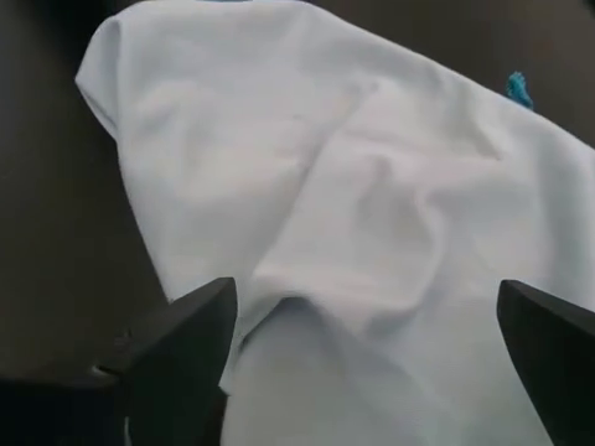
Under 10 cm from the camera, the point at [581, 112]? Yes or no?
No
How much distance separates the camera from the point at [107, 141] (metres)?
Around 0.204 m
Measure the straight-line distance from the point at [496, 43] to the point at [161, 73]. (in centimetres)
Around 17.4 cm
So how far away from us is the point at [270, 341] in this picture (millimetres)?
Around 143 mm
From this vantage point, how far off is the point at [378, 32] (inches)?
Around 8.7 in
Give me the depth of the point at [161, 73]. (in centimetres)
Around 17.9 cm
